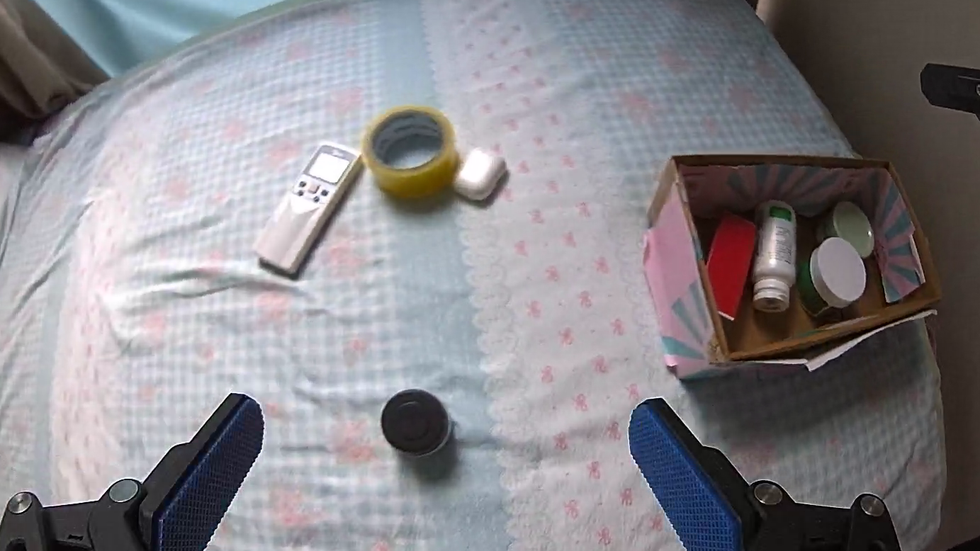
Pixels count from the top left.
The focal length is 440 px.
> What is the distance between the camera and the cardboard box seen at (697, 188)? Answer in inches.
13.8 in.
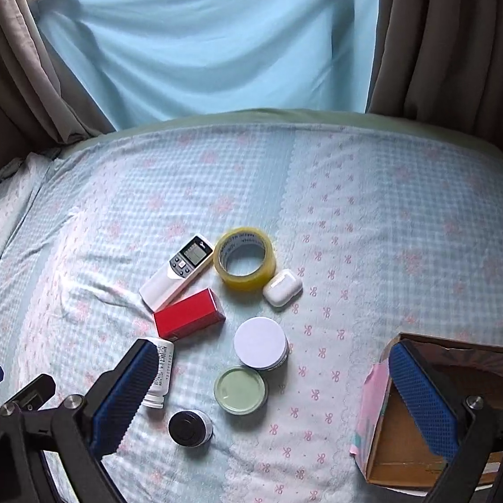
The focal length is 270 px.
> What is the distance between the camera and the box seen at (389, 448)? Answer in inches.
11.3 in.
